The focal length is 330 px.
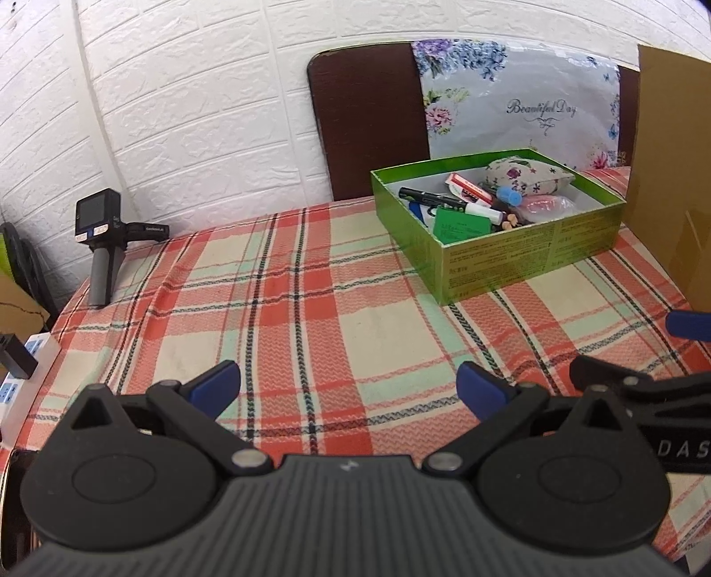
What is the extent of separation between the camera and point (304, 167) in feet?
1.608

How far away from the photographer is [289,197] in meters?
0.517

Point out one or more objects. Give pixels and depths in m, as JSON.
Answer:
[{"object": "green card", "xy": [462, 225], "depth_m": 0.297}, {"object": "red-and-white small carton", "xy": [469, 185], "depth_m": 0.338}, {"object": "flowered plastic sheet", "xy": [520, 102], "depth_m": 0.425}, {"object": "screen", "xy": [93, 211], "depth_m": 0.369}, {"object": "green box", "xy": [525, 249], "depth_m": 0.270}, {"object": "flowered cloth pouch", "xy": [529, 175], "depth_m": 0.320}]

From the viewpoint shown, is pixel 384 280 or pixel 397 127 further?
pixel 397 127

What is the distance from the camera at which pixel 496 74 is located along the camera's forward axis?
15.67 inches

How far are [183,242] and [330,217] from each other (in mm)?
236

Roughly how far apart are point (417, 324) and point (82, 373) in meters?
0.370

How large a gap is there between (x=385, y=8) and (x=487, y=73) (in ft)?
0.599

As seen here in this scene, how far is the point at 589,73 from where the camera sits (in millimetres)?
386

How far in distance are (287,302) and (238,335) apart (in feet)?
0.197

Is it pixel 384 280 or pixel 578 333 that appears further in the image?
pixel 384 280

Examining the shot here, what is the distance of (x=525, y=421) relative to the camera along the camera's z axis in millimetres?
72

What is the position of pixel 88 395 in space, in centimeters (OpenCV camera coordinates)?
(-7.5, 3.2, 7.1)

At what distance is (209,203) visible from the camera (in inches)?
19.86

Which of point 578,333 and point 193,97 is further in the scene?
point 193,97

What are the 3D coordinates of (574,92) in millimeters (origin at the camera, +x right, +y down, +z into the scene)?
(406, -347, 410)

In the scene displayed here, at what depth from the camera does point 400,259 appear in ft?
1.155

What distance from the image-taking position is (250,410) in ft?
0.769
